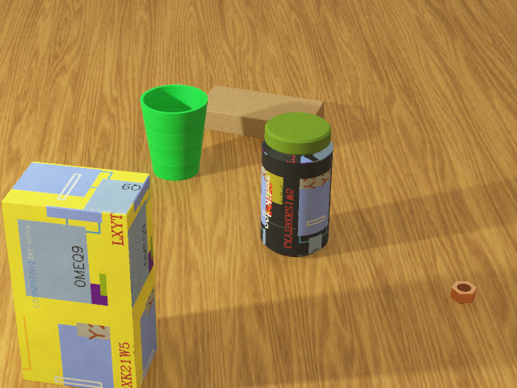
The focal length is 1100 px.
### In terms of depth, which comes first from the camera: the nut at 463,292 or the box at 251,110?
The nut

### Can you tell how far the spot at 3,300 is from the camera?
95.7 cm

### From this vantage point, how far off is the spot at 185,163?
113.1 cm

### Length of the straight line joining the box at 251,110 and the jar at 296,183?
27.5 cm

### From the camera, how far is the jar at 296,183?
97.4 cm

